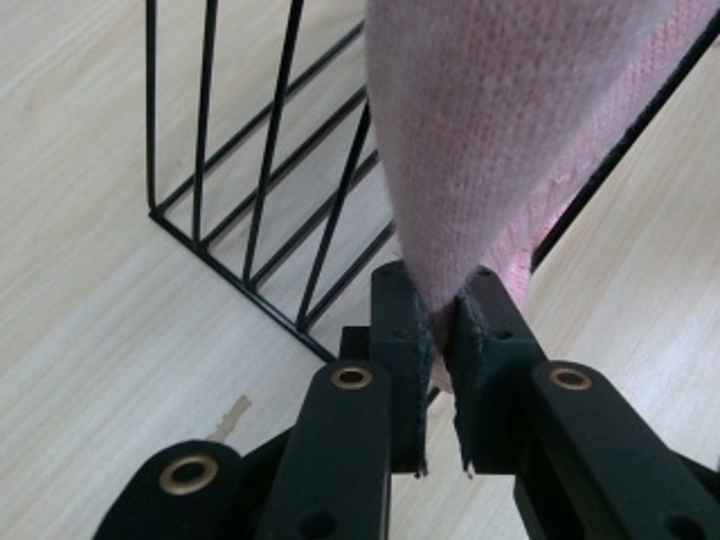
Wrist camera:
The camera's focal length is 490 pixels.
Prompt: Where in the image can you see the knit?
Response: (507,124)

Prompt: Quick one: how much further out is the point at (10,289) than the point at (399,410)? I need it in m. Digits only.
Response: 0.155

